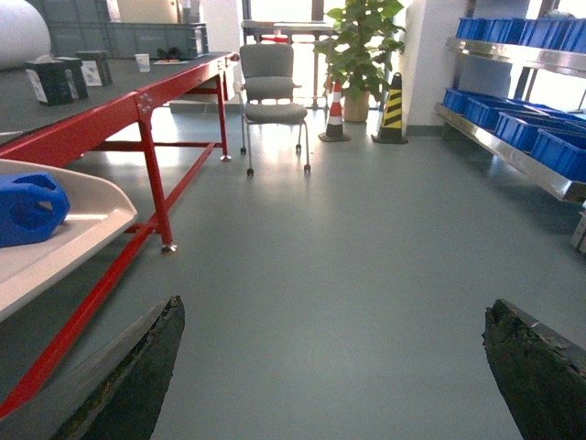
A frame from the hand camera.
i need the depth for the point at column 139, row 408 ~3.1 in.
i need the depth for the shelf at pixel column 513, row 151 ~92.4 in.
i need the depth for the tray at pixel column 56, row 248 ~10.9 in.
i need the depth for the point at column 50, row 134 ~38.9 in.
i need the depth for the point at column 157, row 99 ~66.6 in.
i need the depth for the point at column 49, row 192 ~11.3 in.
